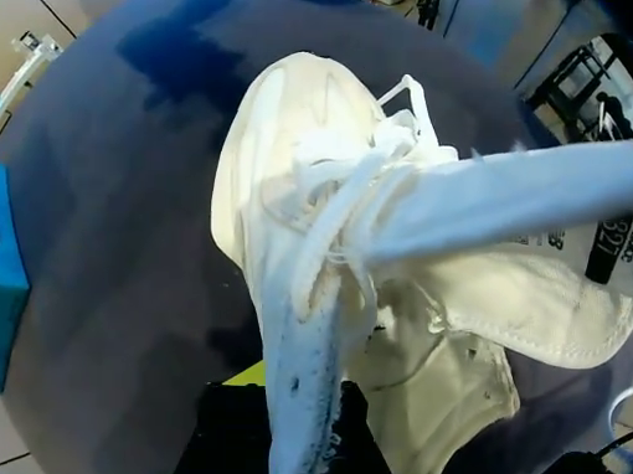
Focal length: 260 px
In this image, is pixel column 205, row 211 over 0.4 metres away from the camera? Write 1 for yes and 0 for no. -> 0
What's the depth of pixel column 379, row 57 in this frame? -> 24.8 centimetres
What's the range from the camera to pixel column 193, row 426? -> 16.1 centimetres
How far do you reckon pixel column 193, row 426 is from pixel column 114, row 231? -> 19.7 centimetres
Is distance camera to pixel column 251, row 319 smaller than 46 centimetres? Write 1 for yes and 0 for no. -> 1
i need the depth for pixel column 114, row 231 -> 20.0 centimetres
